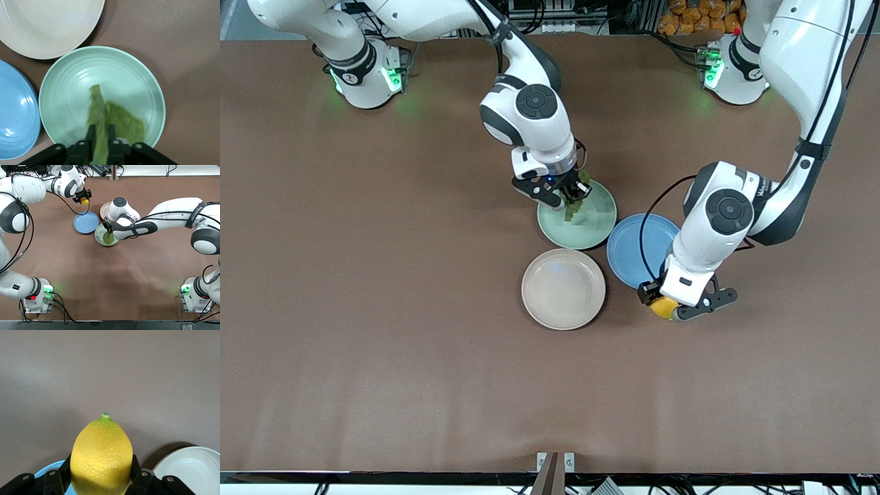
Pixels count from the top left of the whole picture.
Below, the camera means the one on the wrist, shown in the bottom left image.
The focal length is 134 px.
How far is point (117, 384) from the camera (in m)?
0.254
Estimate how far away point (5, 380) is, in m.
0.230
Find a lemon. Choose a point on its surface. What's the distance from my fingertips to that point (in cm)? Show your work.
Where the fingertips would meet: pixel (102, 464), depth ≈ 16.4 cm
Lemon: pixel (101, 457), depth ≈ 10.6 cm
Forward = object depth − fingertip depth = 10.6 − 16.4 = -5.8 cm
Right of the fingertips ≈ 0.2 cm
Down from the fingertips ≈ -2.8 cm
Straight-line distance = √(forward² + right² + down²) = √((-5.8)² + 0.2² + (-2.8)²) = 6.4 cm
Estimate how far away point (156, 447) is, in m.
0.272
